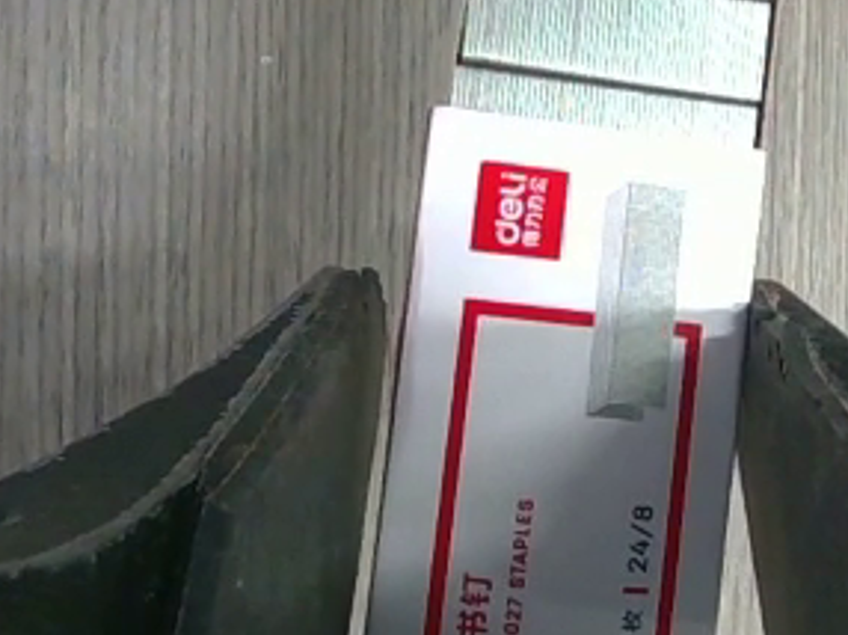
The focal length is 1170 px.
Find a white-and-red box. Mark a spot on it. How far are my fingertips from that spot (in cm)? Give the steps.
Where the fingertips would meet: at (548, 297), depth ≈ 14.9 cm
White-and-red box: at (550, 550), depth ≈ 12.3 cm
Ahead = object depth - fingertip depth = 12.3 - 14.9 = -2.6 cm
Right of the fingertips ≈ 0.1 cm
Down from the fingertips ≈ 2.4 cm
Straight-line distance = sqrt(ahead^2 + right^2 + down^2) = sqrt((-2.6)^2 + 0.1^2 + 2.4^2) = 3.5 cm
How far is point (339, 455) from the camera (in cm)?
12.5
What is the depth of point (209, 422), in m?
0.09
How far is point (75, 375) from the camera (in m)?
0.15
